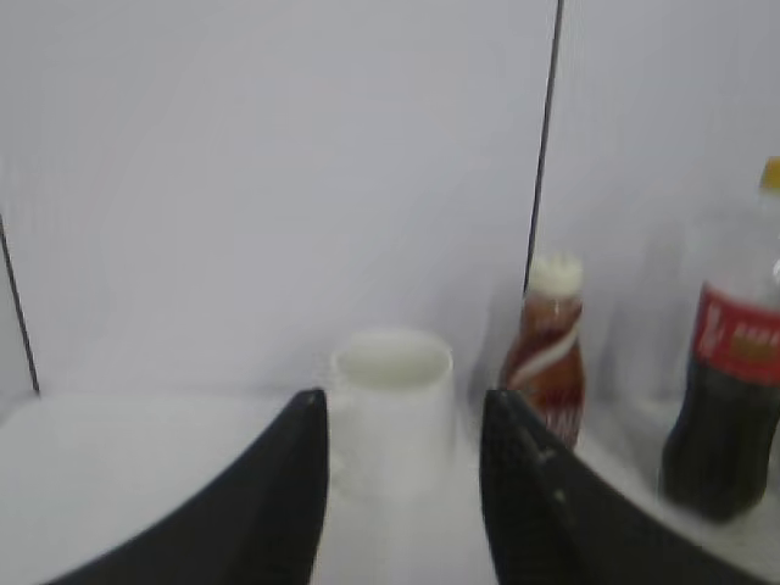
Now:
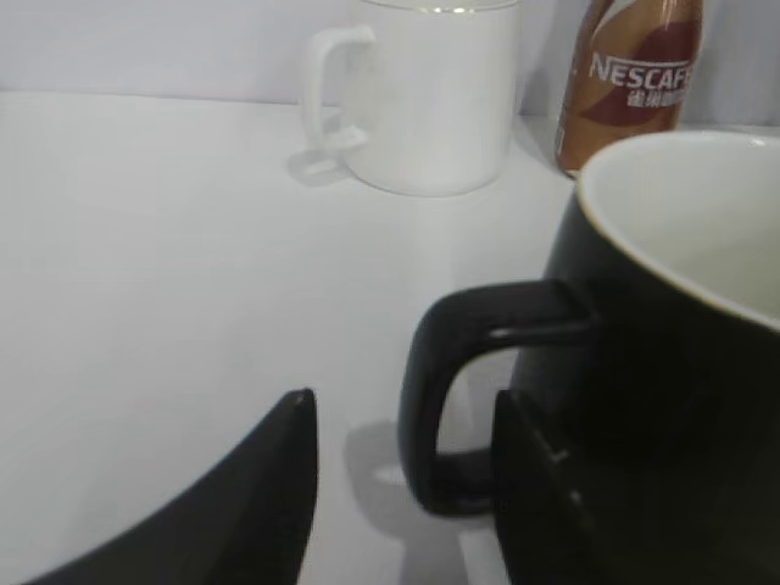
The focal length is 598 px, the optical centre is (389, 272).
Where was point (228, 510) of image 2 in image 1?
on the gripper
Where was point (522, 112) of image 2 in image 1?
[468, 394]
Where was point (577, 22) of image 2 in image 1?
[505, 334]
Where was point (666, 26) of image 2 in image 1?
[557, 387]
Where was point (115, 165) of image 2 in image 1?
[160, 488]
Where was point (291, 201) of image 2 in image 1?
hidden
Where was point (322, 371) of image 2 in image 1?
out of view
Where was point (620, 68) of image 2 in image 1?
hidden
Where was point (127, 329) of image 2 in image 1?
out of view
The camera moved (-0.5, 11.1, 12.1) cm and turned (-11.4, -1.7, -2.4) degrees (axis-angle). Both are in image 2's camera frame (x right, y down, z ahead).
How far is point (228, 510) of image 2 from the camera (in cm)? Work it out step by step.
Same point in image 1: it moves with the camera, so can't triangulate
Estimated depth ≈ 7.6 cm
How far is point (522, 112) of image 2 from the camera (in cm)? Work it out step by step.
Same point in image 1: (468, 394)
Lens distortion: small
With the camera's turn undone = (468, 394) rotated by (11.4, 1.7, 2.4) degrees = (482, 277)
Shift in y = 277 − 112 = 165 px
Pixels from centre = 277 − 272 = 5 px
Depth = (focal length × move down − pixels from centre × move ahead) ÷ shift = (598 × 11.1 − 5 × 12.1) ÷ 165 = (6637.8 − 60.5) ÷ 165 = 6577.3 ÷ 165 = 39.9 cm
